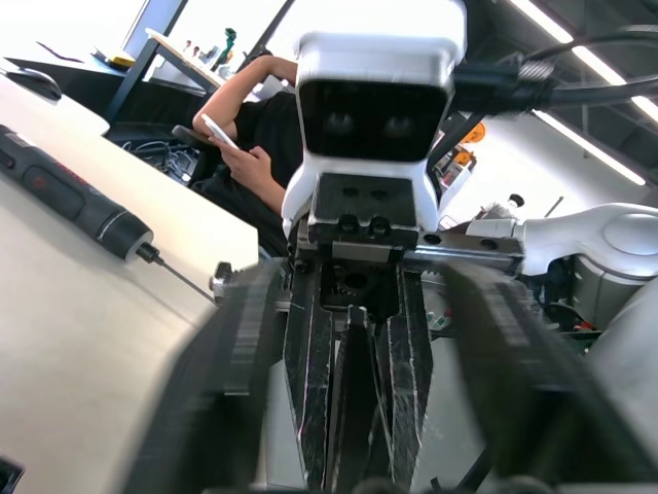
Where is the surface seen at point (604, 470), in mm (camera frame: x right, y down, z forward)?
(36, 30, 53)

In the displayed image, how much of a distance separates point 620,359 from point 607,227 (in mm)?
98

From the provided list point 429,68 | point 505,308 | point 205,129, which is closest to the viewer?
point 505,308

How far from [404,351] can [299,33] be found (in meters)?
0.092

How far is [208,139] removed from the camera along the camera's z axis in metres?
0.976

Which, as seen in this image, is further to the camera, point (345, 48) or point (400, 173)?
point (400, 173)

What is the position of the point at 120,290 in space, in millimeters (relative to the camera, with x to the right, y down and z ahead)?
(-176, 41, 341)

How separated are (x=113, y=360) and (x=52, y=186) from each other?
0.606ft

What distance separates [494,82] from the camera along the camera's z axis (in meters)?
0.118

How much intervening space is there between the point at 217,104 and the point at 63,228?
0.741 m

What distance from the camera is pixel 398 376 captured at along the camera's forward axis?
4.20 inches

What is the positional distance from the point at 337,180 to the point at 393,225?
27mm

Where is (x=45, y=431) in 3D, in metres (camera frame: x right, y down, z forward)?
(-0.150, 0.100, 0.212)

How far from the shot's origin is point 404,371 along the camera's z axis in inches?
4.27

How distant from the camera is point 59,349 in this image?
254 millimetres

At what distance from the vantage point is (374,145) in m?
0.134

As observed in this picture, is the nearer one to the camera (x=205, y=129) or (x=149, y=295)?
(x=149, y=295)

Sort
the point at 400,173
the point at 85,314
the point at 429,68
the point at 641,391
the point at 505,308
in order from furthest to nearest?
the point at 85,314 > the point at 641,391 > the point at 400,173 > the point at 429,68 > the point at 505,308

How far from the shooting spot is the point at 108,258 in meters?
0.362

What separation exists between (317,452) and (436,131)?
0.094 metres

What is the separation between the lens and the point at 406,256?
13.5cm

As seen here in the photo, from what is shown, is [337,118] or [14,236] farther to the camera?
[14,236]

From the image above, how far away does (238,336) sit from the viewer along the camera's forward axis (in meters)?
0.068
